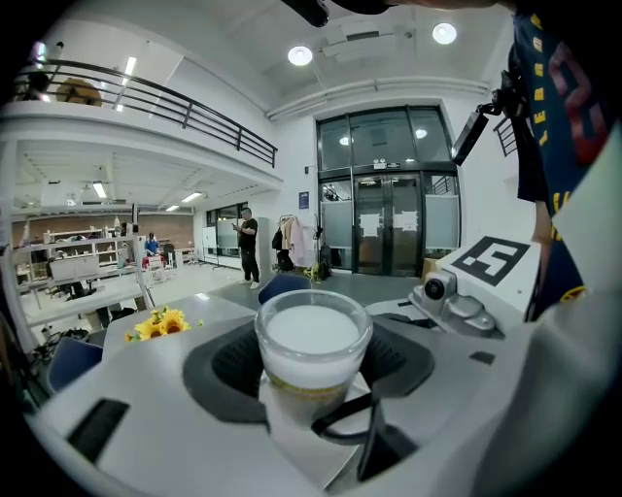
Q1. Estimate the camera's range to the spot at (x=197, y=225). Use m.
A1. Roughly 5.91 meters.

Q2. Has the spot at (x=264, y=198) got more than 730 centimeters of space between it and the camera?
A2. No.

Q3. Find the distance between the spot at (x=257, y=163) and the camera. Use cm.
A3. Roughly 303 centimeters.

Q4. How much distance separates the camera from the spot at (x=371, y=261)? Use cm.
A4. Roughly 349 centimeters.

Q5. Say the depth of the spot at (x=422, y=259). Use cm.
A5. Roughly 294 centimeters.

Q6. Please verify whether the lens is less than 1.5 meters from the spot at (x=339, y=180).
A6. No.

